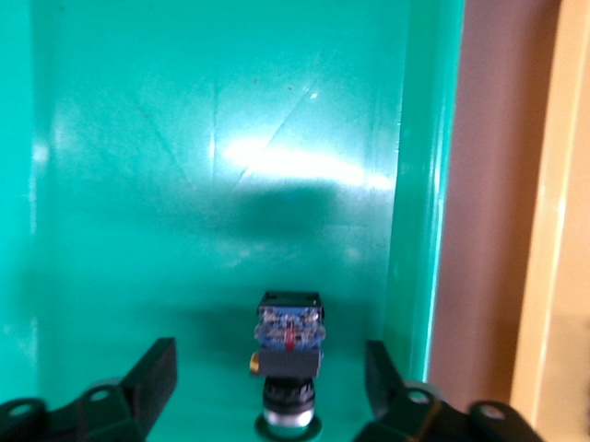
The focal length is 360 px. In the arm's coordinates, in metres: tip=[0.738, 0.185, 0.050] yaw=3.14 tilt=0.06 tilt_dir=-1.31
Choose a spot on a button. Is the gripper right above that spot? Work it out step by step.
Button: pixel (289, 351)
Where the gripper would land: (277, 333)
Offset right in the image ≈ 0.006 m
Offset up in the image ≈ -0.009 m
Image right, in the arm's axes = (cos(yaw), sin(yaw)) = (cos(3.14), sin(3.14)) = (-1.000, 0.002)
Image up, in the arm's axes = (-sin(yaw), cos(yaw)) = (-0.002, -1.000)
Move = offset right * image right + offset up * image up = 0.006 * (-1.000, 0.002) + (-0.009) * (-0.002, -1.000) = (-0.006, 0.009) m
Goal = tip + move = (0.738, 0.185) + (-0.006, 0.009) = (0.732, 0.194) m
Length of the move = sqrt((-0.006)^2 + 0.009^2) = 0.011 m
Lined up (within 0.02 m)? 0.011 < 0.02, so yes
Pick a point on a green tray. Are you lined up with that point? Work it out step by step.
Green tray: pixel (184, 184)
Where the gripper would land: (277, 333)
Offset right in the image ≈ -0.054 m
Offset up in the image ≈ 0.080 m
Image right, in the arm's axes = (cos(yaw), sin(yaw)) = (cos(3.14), sin(3.14)) = (-1.000, 0.002)
Image up, in the arm's axes = (-sin(yaw), cos(yaw)) = (-0.002, -1.000)
Move = offset right * image right + offset up * image up = -0.054 * (-1.000, 0.002) + 0.080 * (-0.002, -1.000) = (0.054, -0.080) m
Goal = tip + move = (0.738, 0.185) + (0.054, -0.080) = (0.792, 0.105) m
Length of the move = sqrt(0.054^2 + (-0.080)^2) = 0.097 m
Lined up (within 0.02 m)? 0.097 >= 0.02, so no
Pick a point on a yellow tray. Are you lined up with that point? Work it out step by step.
Yellow tray: pixel (553, 229)
Where the gripper would land: (277, 333)
Offset right in the image ≈ 0.144 m
Offset up in the image ≈ 0.053 m
Image right, in the arm's axes = (cos(yaw), sin(yaw)) = (cos(3.14), sin(3.14)) = (-1.000, 0.002)
Image up, in the arm's axes = (-sin(yaw), cos(yaw)) = (-0.002, -1.000)
Move = offset right * image right + offset up * image up = 0.144 * (-1.000, 0.002) + 0.053 * (-0.002, -1.000) = (-0.144, -0.053) m
Goal = tip + move = (0.738, 0.185) + (-0.144, -0.053) = (0.594, 0.132) m
Length of the move = sqrt((-0.144)^2 + (-0.053)^2) = 0.153 m
Lined up (within 0.02 m)? 0.153 >= 0.02, so no
